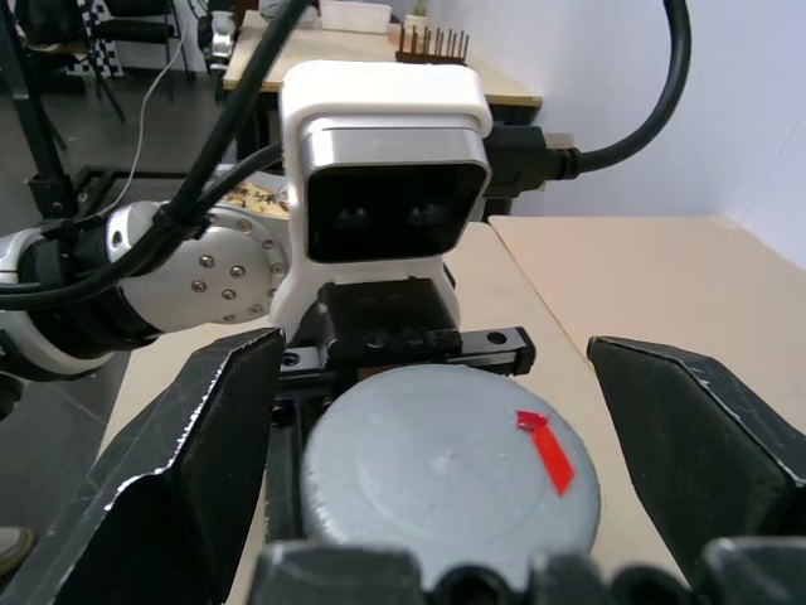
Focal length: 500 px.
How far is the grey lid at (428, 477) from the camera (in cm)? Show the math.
Real size ~ 5.0 cm
Opposite edges: (302, 477), (595, 477)
Size in the image = 595 - 302 = 293 px
Depth = focal length * real size / size in the image = 500 * 5.0 / 293 = 8.5 cm
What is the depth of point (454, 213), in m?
0.12
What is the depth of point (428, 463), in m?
0.09
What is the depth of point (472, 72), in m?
0.12
